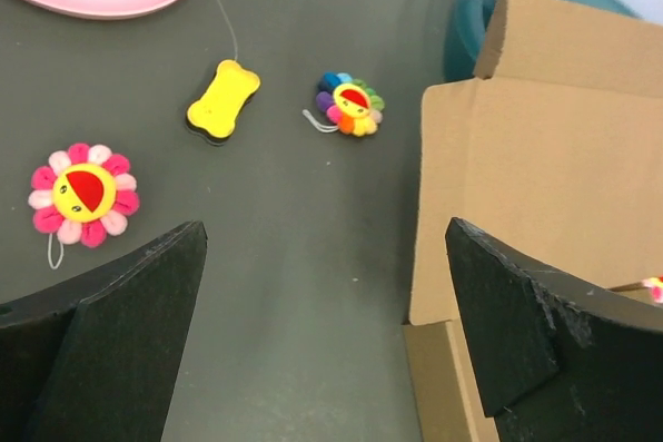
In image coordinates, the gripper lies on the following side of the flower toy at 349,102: left.
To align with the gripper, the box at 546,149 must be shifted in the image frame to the left.
